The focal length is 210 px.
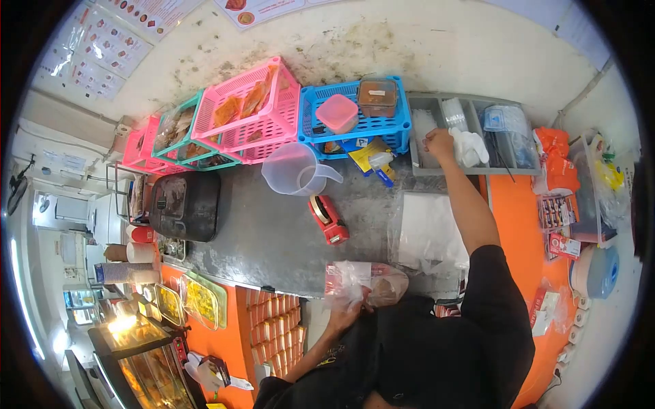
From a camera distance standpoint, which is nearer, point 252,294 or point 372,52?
point 372,52

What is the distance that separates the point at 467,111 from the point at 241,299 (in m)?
1.159

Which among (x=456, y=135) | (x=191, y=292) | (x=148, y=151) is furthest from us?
(x=191, y=292)

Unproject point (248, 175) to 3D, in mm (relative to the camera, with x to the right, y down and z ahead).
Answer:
(-325, -142, 814)

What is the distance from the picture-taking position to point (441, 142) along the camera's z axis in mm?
481

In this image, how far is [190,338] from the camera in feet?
2.825

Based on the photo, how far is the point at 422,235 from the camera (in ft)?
1.957

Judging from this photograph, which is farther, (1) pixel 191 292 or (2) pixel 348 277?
(1) pixel 191 292

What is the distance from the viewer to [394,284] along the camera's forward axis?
46.4 centimetres

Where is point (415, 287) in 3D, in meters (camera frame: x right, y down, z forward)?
(0.287, 0.254, 0.614)

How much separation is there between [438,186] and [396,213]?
6.72 inches

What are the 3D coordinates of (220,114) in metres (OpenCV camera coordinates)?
(-0.315, -0.282, 0.514)

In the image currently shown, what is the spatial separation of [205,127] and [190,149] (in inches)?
12.32

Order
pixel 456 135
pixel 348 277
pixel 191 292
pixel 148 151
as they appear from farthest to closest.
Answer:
pixel 191 292 → pixel 148 151 → pixel 456 135 → pixel 348 277

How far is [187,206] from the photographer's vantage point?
0.926 metres

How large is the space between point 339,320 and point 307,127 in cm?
53.2

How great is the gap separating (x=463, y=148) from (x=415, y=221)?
274mm

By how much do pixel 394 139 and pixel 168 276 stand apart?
4.619 ft

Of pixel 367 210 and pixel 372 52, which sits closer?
pixel 372 52

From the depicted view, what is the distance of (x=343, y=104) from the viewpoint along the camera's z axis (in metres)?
0.503

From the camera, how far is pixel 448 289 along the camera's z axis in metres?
0.569

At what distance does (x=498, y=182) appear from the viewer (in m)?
0.490

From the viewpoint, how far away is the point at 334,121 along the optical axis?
0.510 metres
